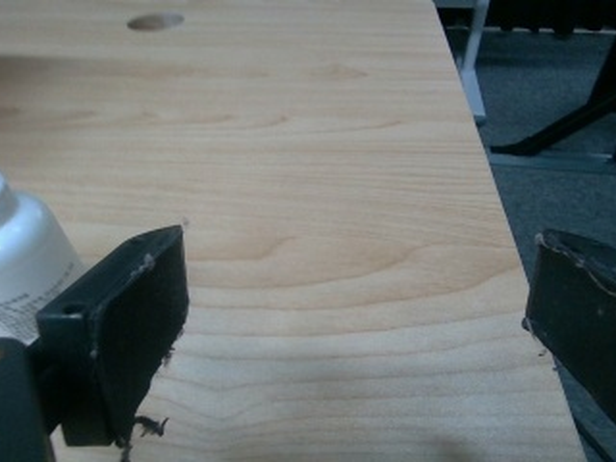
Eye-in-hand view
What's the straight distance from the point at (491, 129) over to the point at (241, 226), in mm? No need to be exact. They're about 1176 mm apart.
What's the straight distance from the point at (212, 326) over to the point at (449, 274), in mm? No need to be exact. They're about 89 mm apart.
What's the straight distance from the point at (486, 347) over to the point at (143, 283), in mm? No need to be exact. They're about 109 mm apart.
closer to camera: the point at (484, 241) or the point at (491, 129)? The point at (484, 241) sits closer.
